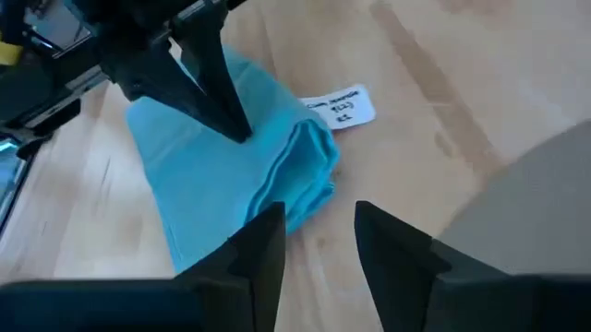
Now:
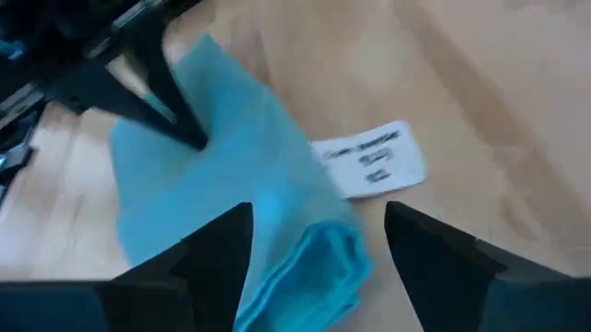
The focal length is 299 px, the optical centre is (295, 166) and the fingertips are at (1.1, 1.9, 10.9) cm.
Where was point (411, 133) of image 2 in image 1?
[367, 91]
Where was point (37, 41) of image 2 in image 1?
[113, 25]
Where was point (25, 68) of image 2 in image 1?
[96, 51]
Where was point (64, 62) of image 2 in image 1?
[132, 47]
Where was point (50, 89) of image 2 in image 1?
[117, 71]
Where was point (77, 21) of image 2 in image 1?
[147, 10]
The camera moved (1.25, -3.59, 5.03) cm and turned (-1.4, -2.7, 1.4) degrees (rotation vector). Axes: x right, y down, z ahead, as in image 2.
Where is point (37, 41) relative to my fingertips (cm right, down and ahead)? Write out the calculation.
Match in image 1: (113, 25)
Lens distortion: small
With the camera's turn undone = (113, 25) rotated by (1.4, 2.7, -1.4) degrees = (126, 24)
Disparity in x = 126 - 37 = 89 px
Pixels from centre = 126 - 295 = -169 px
Depth = (focal length * move right - pixels from centre * move ahead) / disparity = (299 * 1.25 - (-169) * 5.03) / 89 = (373.75 - (-850.07)) / 89 = 1223.82 / 89 = 13.8 cm
Right of the camera = (x - centre x) * depth / focal length = (37 - 295) * 13.8 / 299 = -11.9 cm
Down from the camera = (y - centre y) * depth / focal length = (41 - 166) * 13.8 / 299 = -5.8 cm
Offset = (right, down, depth) - fingertips = (-11.9, -5.8, 13.8) - (1.1, 1.9, 10.9) = (-13.0, -7.7, 2.9) cm
Between the fingers? no
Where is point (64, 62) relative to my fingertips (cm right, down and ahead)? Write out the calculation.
Match in image 1: (132, 47)
Lens distortion: small
With the camera's turn undone = (132, 47) rotated by (1.4, 2.7, -1.4) degrees = (145, 45)
Disparity in x = 145 - 64 = 81 px
Pixels from centre = 145 - 295 = -150 px
Depth = (focal length * move right - pixels from centre * move ahead) / disparity = (299 * 1.25 - (-150) * 5.03) / 81 = (373.75 - (-754.5)) / 81 = 1128.25 / 81 = 13.9 cm
Right of the camera = (x - centre x) * depth / focal length = (64 - 295) * 13.9 / 299 = -10.7 cm
Down from the camera = (y - centre y) * depth / focal length = (62 - 166) * 13.9 / 299 = -4.8 cm
Offset = (right, down, depth) - fingertips = (-10.7, -4.8, 13.9) - (1.1, 1.9, 10.9) = (-11.8, -6.7, 3.0) cm
Between the fingers? no
